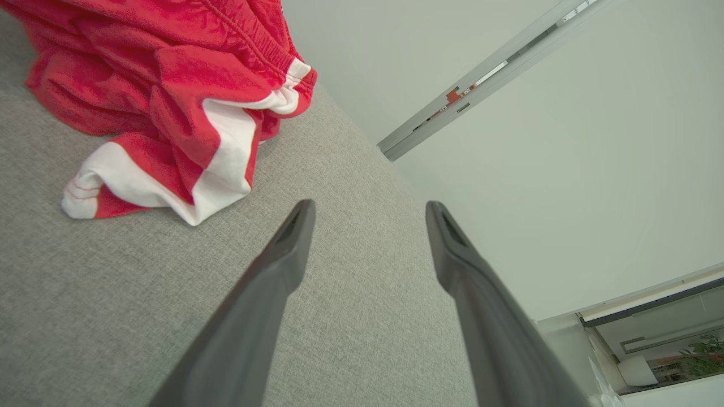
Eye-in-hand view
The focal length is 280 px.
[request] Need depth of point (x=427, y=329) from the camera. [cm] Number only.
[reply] 28.5
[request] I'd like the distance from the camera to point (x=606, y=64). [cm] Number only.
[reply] 60.1
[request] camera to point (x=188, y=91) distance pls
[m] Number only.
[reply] 0.136
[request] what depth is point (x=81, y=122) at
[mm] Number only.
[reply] 145
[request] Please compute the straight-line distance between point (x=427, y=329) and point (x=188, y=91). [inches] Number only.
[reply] 11.3
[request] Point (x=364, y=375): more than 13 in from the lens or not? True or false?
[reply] false
